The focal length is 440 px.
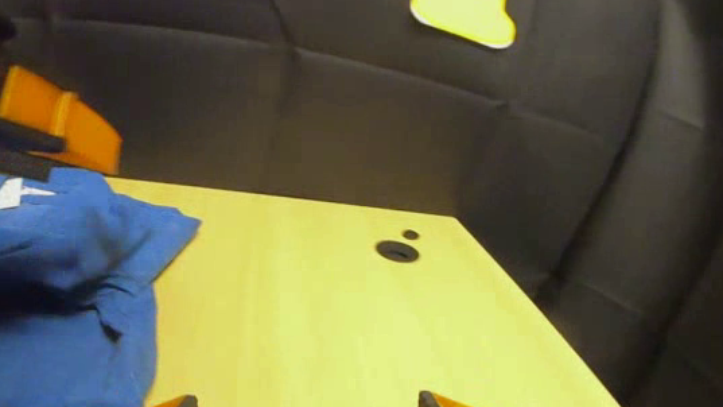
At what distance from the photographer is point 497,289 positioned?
452mm

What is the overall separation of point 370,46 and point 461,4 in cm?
14.4

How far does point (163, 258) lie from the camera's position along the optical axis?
353mm

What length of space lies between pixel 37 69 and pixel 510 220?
2.556ft

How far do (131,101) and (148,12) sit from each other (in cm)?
13.7

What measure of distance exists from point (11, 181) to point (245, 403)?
0.455 metres

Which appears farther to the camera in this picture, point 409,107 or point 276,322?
point 409,107

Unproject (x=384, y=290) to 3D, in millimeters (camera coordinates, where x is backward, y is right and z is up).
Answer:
(-394, 22, -91)

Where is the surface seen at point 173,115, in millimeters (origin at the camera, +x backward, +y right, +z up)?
(-517, -243, 135)

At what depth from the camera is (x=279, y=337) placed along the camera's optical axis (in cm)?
29.5

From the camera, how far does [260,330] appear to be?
11.69 inches

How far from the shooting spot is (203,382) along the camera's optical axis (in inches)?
9.17

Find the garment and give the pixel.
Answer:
(4,337)

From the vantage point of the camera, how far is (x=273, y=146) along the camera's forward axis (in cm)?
56.8

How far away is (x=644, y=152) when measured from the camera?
65.5 centimetres

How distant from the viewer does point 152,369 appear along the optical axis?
226 millimetres

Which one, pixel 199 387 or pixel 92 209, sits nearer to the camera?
pixel 199 387

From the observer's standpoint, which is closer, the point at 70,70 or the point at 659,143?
the point at 70,70
